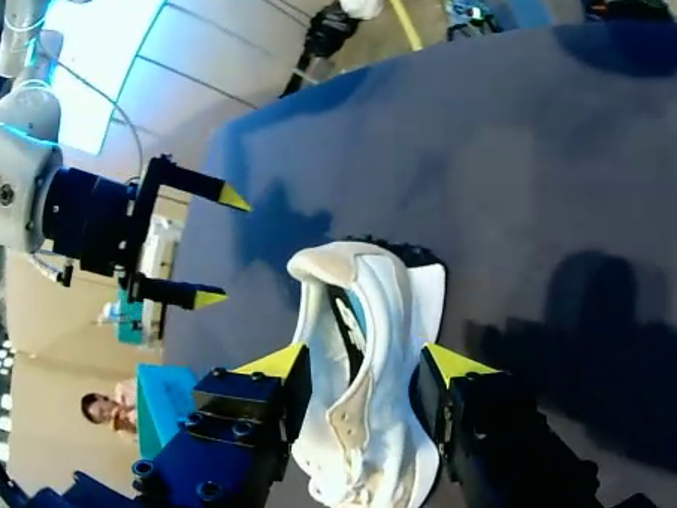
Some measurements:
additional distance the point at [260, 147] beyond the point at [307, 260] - 38 centimeters.
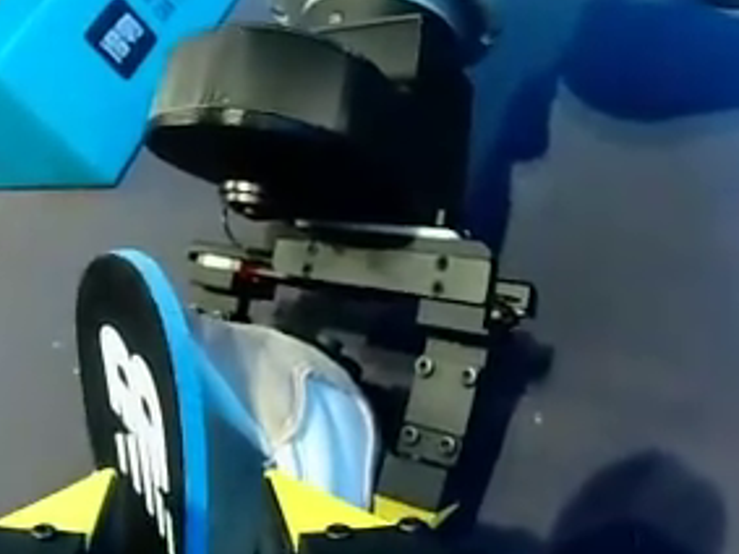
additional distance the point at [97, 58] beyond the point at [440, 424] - 21 centimeters.
